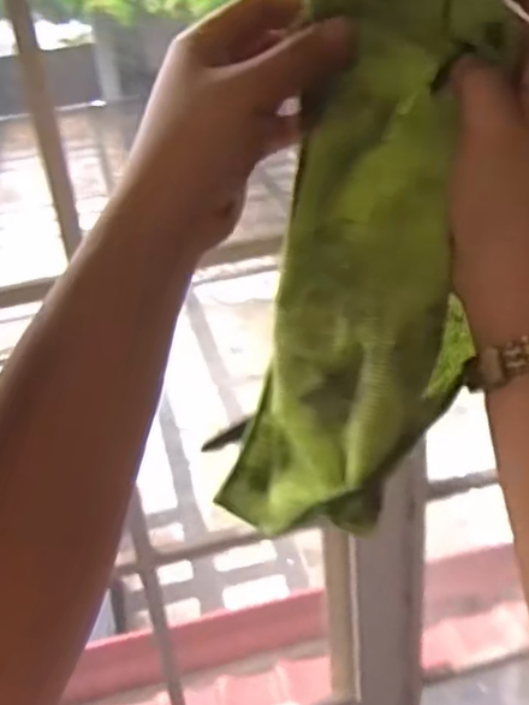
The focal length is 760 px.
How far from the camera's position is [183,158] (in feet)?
0.928

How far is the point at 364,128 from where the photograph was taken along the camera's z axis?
1.066ft

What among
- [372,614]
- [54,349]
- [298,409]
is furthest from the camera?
[372,614]

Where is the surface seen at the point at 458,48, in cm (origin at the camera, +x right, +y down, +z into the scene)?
(7.9, -12.3, 30.3)

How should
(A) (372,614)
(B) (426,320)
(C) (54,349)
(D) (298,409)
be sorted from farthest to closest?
(A) (372,614)
(D) (298,409)
(B) (426,320)
(C) (54,349)

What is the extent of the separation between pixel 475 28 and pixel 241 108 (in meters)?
0.098

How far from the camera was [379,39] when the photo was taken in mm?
309

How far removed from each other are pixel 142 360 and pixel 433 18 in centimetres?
18.1

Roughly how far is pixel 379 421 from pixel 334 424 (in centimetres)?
2.9

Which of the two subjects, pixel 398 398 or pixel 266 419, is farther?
pixel 266 419

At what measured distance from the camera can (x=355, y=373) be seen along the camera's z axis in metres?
0.331

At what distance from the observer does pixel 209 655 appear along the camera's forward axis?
1845mm

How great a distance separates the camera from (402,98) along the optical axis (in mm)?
320

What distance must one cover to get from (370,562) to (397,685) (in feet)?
0.551

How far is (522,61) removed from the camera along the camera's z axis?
30.5 centimetres

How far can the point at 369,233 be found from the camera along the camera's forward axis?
33.1 centimetres

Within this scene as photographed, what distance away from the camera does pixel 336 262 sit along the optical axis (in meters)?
0.339

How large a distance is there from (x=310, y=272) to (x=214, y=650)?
1701 mm

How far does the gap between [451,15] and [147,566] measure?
1.544ft

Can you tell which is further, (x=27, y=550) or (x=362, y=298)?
(x=362, y=298)

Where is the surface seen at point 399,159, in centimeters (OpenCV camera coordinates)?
(5.9, -8.4, 32.6)

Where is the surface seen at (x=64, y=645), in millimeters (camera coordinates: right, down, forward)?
(-75, 110, 289)
